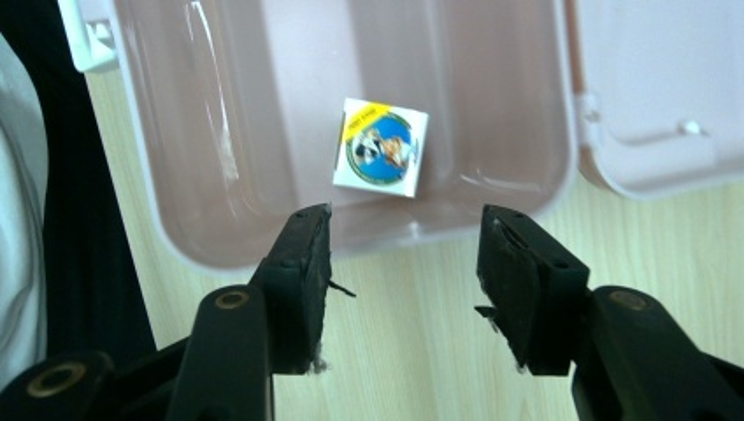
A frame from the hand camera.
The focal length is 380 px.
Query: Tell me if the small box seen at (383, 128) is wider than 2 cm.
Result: Yes.
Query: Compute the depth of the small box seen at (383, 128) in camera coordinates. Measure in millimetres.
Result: 199 mm.
